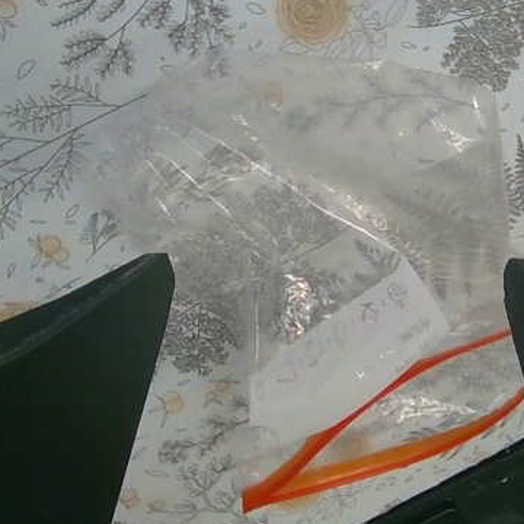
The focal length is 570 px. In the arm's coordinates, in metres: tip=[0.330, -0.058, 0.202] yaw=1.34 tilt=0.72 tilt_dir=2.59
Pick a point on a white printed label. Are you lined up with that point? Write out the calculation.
White printed label: at (360, 348)
Going straight down, the gripper lands at: (252, 169)
Error right in the image ~ 0.047 m
Error up in the image ~ -0.087 m
Image right, in the arm's axes = (cos(yaw), sin(yaw)) = (cos(1.34), sin(1.34)) = (0.229, 0.973)
Image up, in the arm's axes = (-sin(yaw), cos(yaw)) = (-0.973, 0.229)
Move = error right * image right + error up * image up = 0.047 * (0.229, 0.973) + (-0.087) * (-0.973, 0.229) = (0.095, 0.026) m
New position = tip + move = (0.330, -0.058) + (0.095, 0.026) = (0.425, -0.032) m
Length of the move = sqrt(0.095**2 + 0.026**2) = 0.098 m
Lined up (within 0.02 m)? 0.098 >= 0.02, so no
